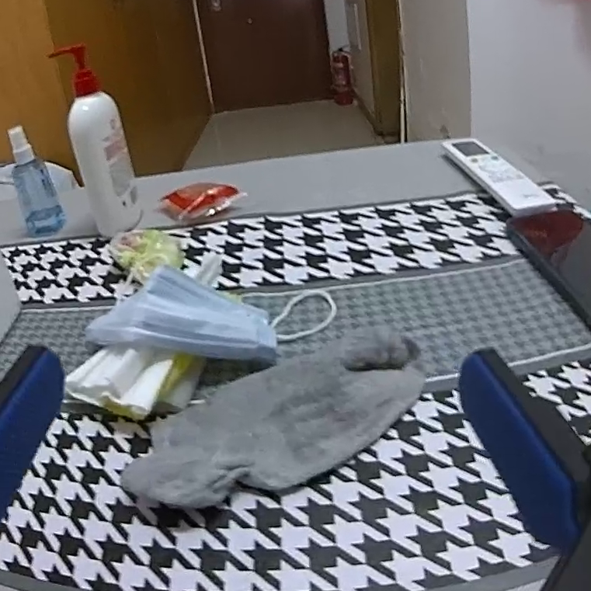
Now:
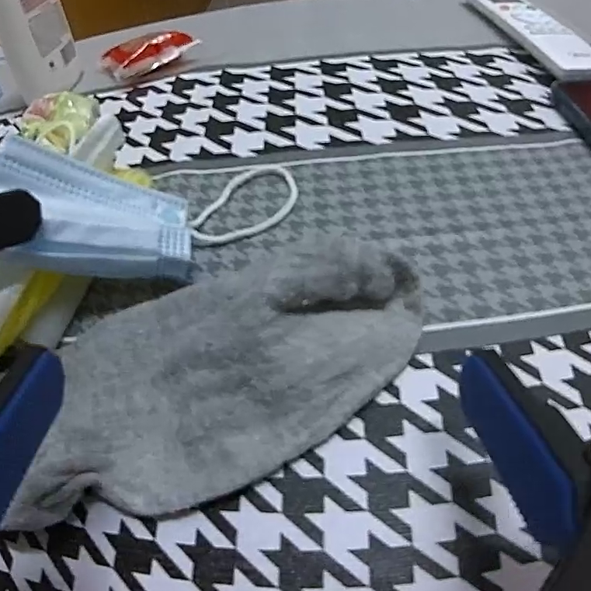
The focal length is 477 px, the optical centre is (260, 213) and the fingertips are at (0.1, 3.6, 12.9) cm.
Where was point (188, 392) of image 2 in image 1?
[293, 419]
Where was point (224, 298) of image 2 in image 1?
[312, 364]
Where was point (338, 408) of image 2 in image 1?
[383, 421]
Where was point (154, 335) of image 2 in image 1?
[263, 392]
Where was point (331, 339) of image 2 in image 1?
[376, 383]
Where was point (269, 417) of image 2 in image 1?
[344, 428]
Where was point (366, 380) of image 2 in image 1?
[396, 406]
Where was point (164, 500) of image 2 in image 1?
[289, 479]
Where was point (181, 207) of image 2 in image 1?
[264, 316]
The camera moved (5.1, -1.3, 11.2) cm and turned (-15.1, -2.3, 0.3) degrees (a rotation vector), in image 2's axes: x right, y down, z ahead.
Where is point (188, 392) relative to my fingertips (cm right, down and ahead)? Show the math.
Same point in image 1: (293, 419)
Lens distortion: noticeable, but triangulation still works here
Corrected for the turn = (293, 419) rotated by (15.1, 2.3, -0.3) degrees = (310, 282)
Parallax in x = 310 − 188 = 122 px
Pixels from centre = 310 − 260 = 50 px
Depth = (focal length × move right − pixels from centre × move ahead) ÷ parallax = (477 × 5.1 − 50 × 11.2) ÷ 122 = (2432.7 − 560) ÷ 122 = 1872.7 ÷ 122 = 15.3 cm
Right of the camera ≈ -2.4 cm
Down from the camera ≈ 6.1 cm
From the fingertips = (right, down, depth) − fingertips = (-2.4, 6.1, 15.3) − (0.1, 3.6, 12.9) = (-2.5, 2.5, 2.4) cm
Would closing now pinch that exact spot? no
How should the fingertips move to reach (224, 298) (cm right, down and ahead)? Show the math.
Same point in image 1: (312, 364)
Lens distortion: small
Corrected for the turn = (312, 364) rotated by (15.1, 2.3, -0.3) degrees = (329, 234)
Parallax in x = 329 − 224 = 105 px
Pixels from centre = 329 − 260 = 69 px
Depth = (focal length × move right − pixels from centre × move ahead) ÷ parallax = (477 × 5.1 − 69 × 11.2) ÷ 105 = (2432.7 − 772.8) ÷ 105 = 1659.9 ÷ 105 = 15.8 cm
Right of the camera = (x − centre x) × depth ÷ focal length = (224 − 260) × 15.8 ÷ 477 = -1.2 cm
Down from the camera = (y − centre y) × depth ÷ focal length = (298 − 213) × 15.8 ÷ 477 = 2.8 cm
From the fingertips = (right, down, depth) − fingertips = (-1.2, 2.8, 15.8) − (0.1, 3.6, 12.9) = (-1.3, -0.8, 2.9) cm
Would closing now pinch that exact spot? no
